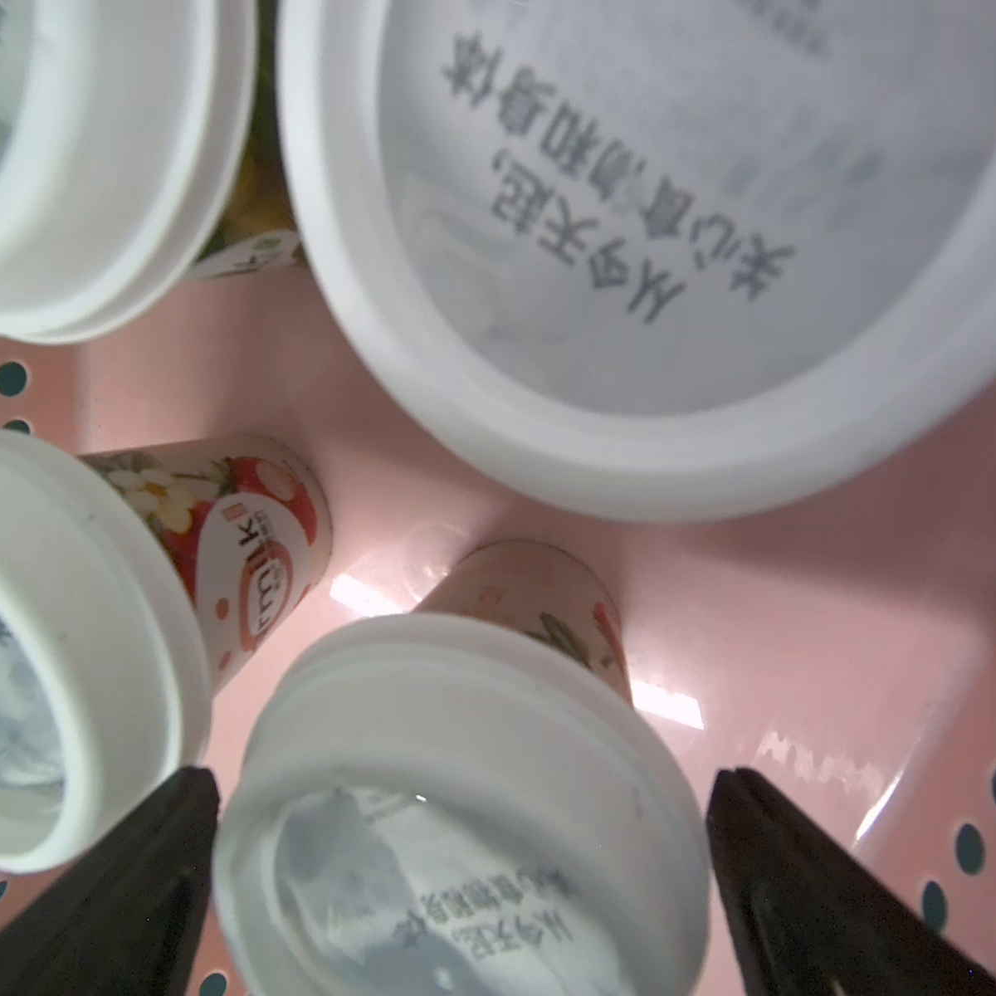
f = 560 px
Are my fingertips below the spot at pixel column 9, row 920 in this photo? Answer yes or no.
No.
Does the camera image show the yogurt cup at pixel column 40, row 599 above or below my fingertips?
The yogurt cup at pixel column 40, row 599 appears above the fingertips in the camera image.
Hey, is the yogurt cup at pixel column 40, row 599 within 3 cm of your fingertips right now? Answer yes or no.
no
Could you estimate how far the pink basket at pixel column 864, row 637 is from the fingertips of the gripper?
9.6 cm from the fingertips.
